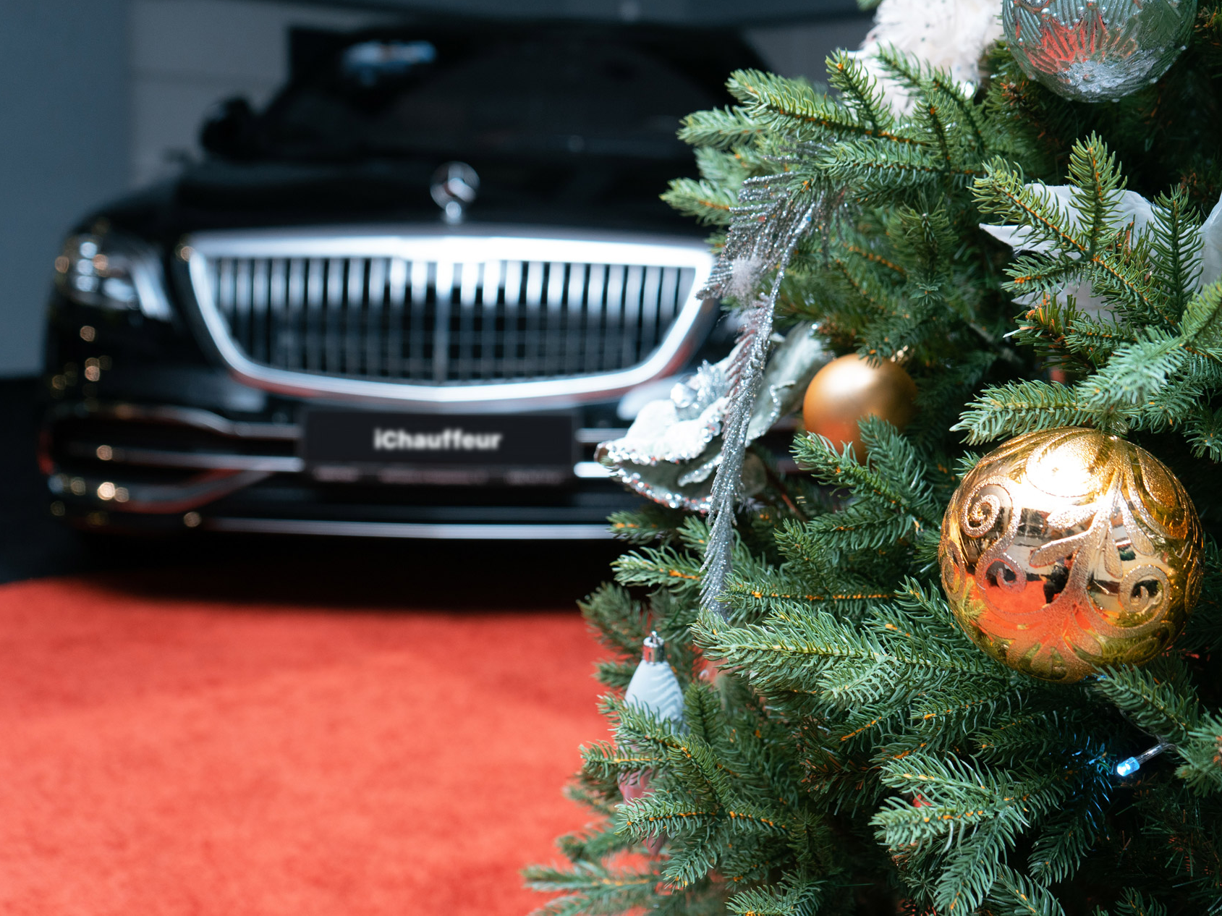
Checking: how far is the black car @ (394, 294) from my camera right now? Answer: Roughly 339.5 cm.
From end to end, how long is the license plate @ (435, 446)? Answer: Looks like 53.4 cm.
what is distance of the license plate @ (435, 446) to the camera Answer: The license plate @ (435, 446) sits about 331.9 cm away.
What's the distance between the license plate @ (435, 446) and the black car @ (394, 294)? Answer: approx 33.1 cm
